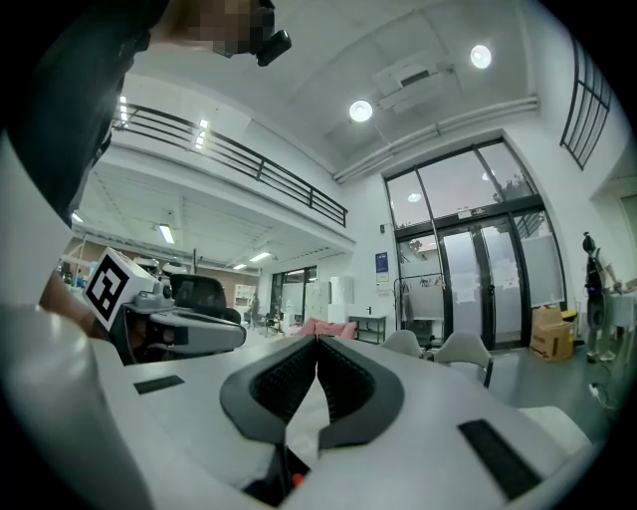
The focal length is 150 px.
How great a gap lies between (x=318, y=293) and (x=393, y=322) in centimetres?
190.9

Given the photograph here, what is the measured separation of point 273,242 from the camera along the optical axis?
12.992ft

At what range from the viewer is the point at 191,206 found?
87.75 inches

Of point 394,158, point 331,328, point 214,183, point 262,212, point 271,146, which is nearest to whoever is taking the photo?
point 331,328

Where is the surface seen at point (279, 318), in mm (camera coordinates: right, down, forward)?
(-1438, 2058, 5268)

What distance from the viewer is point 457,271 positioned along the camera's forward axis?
7.673 ft

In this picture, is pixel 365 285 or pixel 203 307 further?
pixel 365 285

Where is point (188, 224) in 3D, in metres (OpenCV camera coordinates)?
(-2.977, -0.867, 2.783)

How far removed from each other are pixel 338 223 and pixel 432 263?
2.379 meters

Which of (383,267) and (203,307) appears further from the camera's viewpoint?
(383,267)

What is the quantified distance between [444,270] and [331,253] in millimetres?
2794

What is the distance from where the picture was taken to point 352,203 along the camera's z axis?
408.5cm

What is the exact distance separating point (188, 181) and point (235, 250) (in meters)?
3.197

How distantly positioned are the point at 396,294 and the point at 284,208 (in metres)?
2.766

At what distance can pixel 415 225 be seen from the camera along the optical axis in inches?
117.94

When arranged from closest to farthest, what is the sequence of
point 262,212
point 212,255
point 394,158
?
point 262,212 < point 394,158 < point 212,255

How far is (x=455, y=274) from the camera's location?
7.737ft

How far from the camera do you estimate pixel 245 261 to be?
5040mm

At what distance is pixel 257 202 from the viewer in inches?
86.44

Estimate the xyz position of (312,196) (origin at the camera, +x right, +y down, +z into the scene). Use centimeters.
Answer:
(-14.2, -147.9, 323.5)

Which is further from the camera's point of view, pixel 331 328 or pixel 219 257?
pixel 219 257

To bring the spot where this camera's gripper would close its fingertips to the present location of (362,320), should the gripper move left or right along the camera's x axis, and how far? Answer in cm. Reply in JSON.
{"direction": "right", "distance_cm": 97.9}

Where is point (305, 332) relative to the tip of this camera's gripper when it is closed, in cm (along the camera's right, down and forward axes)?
(-14.2, 73.3, 149.7)

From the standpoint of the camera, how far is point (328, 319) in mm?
3387

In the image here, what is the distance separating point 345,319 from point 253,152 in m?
3.880

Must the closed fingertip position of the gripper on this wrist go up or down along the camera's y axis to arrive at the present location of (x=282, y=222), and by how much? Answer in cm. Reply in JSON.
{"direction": "up", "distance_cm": 74.7}

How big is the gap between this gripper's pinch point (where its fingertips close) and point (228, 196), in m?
2.409
